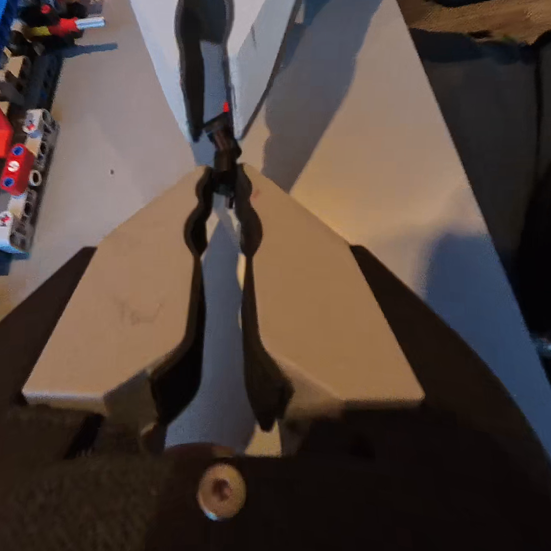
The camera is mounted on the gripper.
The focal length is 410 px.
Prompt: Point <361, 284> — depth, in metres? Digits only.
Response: 0.089

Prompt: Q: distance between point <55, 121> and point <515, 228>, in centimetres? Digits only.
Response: 28.3

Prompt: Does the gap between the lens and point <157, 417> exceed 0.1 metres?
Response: no

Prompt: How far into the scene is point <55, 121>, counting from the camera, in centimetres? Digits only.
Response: 19.3

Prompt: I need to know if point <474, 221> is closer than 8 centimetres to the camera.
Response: no

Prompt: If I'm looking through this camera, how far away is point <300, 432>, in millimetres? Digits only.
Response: 79

